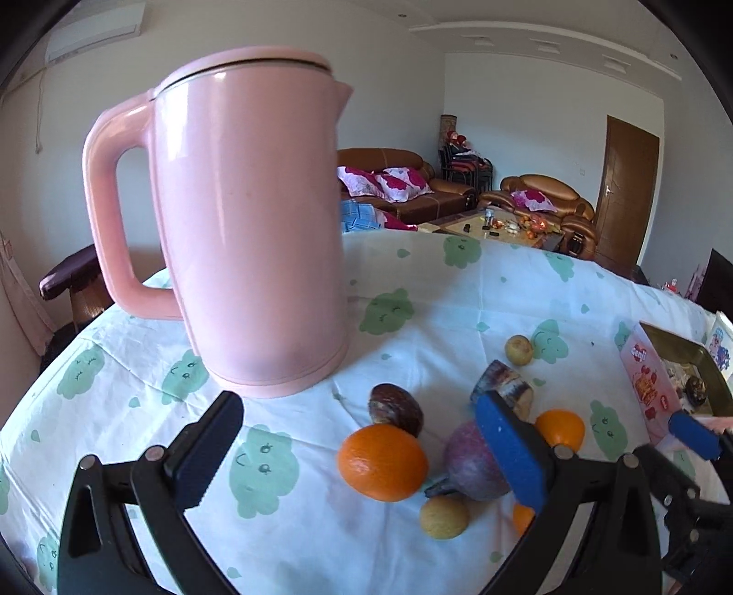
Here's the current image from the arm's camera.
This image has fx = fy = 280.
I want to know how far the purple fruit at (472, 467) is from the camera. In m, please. 0.114 m
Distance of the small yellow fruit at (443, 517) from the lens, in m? 0.109 m
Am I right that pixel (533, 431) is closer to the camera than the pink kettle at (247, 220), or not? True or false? true
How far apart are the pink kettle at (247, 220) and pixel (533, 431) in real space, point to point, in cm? 16.1 cm
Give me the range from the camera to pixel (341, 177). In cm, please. 221.5 cm
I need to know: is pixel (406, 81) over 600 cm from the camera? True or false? false
